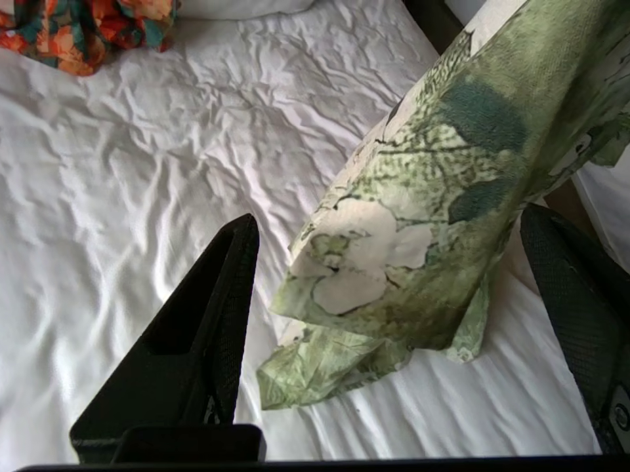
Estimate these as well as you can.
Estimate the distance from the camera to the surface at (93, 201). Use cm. 61.4
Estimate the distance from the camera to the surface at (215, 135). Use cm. 72.2
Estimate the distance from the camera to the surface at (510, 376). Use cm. 60.8
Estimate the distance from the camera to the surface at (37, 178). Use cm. 61.3
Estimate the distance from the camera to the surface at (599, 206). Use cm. 122.1
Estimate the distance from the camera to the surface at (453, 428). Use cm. 55.5
